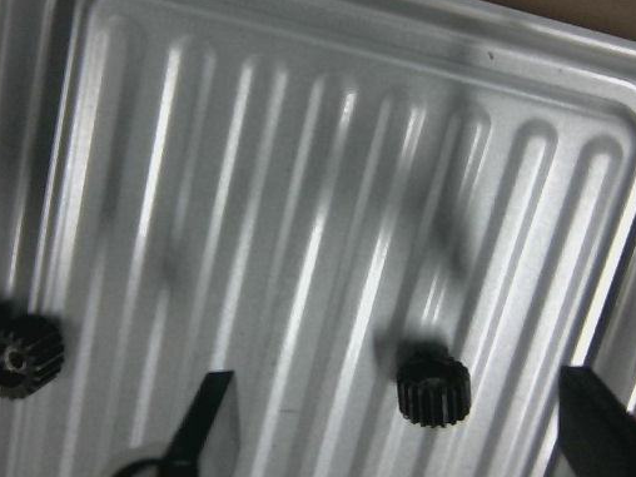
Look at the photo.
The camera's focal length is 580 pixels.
Q: which direction does the dark toothed gear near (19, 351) need to go to line up with the gripper, right or left as seen in the picture?
A: right
Q: Which way must the dark toothed gear move to reach the ribbed metal tray near (281, 167), left or right?
A: right
Q: On the screen, which way vertically is the ribbed metal tray near (281, 167) from the dark toothed gear? Up or down?
A: up
